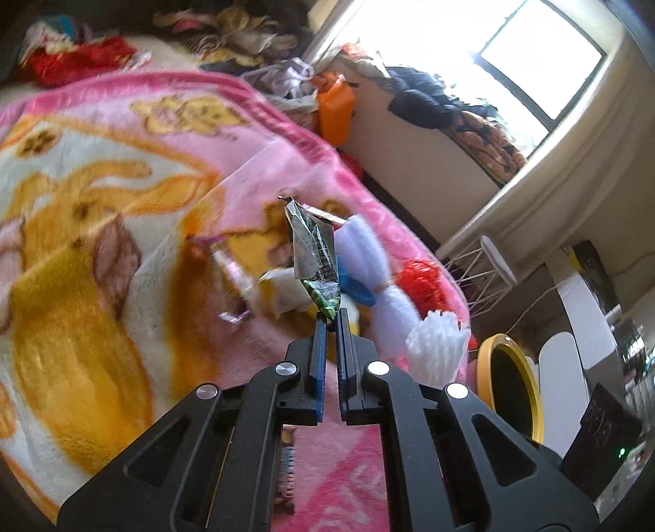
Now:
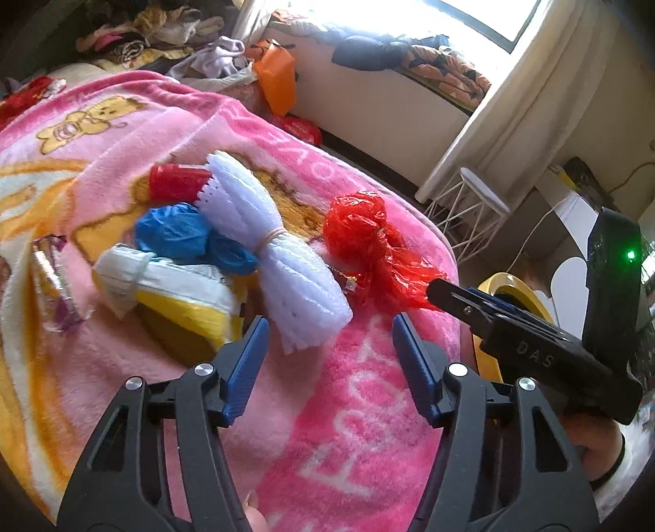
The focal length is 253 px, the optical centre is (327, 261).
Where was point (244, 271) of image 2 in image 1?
[367, 304]
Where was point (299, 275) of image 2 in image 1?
[402, 313]
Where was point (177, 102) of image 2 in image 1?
[277, 130]
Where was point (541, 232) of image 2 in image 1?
[541, 305]
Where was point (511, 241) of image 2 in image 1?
[512, 309]
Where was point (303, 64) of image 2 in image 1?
[360, 104]
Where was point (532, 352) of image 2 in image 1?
moved
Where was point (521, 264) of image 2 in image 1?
[516, 331]
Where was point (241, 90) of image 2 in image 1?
[302, 116]
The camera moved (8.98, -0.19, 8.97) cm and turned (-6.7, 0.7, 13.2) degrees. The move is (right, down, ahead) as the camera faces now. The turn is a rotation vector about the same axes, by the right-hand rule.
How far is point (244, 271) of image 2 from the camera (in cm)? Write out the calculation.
In image 1: (367, 304)
Lens distortion: small
Corrected for the turn = (367, 304) rotated by (6.7, -0.7, -13.2) degrees = (369, 264)
Disparity in x = 369 − 244 = 125 px
Pixels from centre = 369 − 327 = 42 px
Depth = (focal length × move right − pixels from centre × move ahead) ÷ disparity = (253 × 8.98 − 42 × 8.97) ÷ 125 = (2271.94 − 376.74) ÷ 125 = 1895.2 ÷ 125 = 15.2 cm
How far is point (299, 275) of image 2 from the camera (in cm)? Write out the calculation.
In image 1: (402, 313)
Lens distortion: small
Corrected for the turn = (402, 313) rotated by (6.7, -0.7, -13.2) degrees = (404, 265)
Disparity in x = 404 − 299 = 105 px
Pixels from centre = 404 − 327 = 77 px
Depth = (focal length × move right − pixels from centre × move ahead) ÷ disparity = (253 × 8.98 − 77 × 8.97) ÷ 105 = (2271.94 − 690.69) ÷ 105 = 1581.25 ÷ 105 = 15.1 cm
